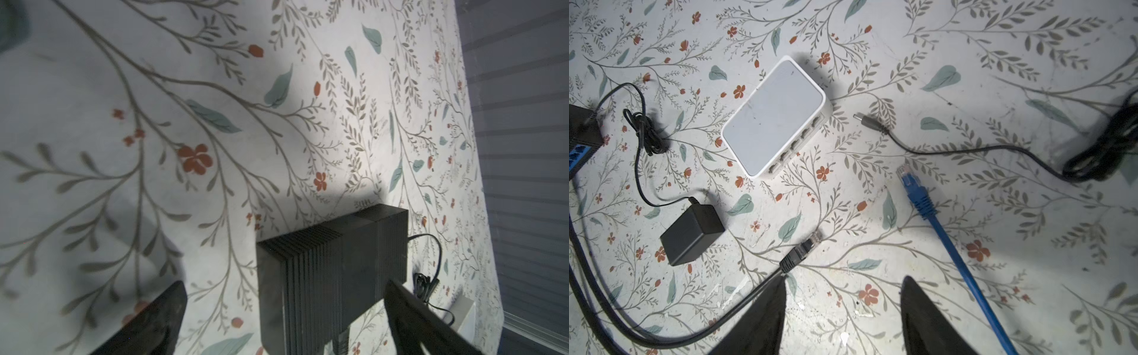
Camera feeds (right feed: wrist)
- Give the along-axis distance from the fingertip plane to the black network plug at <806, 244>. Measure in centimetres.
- To be level with the black network plug at <806, 244>, the gripper must still advance 7.2 cm.
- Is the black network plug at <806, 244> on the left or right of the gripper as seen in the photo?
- With respect to the fingers, the black network plug at <806, 244> is located on the left.
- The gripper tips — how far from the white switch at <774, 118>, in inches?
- The distance separating the white switch at <774, 118> from the fingertips is 6.1 in.
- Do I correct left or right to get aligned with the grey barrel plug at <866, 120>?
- The grey barrel plug at <866, 120> is positioned to the gripper's right.
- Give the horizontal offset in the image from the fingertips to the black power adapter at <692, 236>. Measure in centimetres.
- In the left-right direction, the black power adapter at <692, 236> is displaced from the claw by 14.3 cm left.
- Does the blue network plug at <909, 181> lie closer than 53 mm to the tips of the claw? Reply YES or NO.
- NO
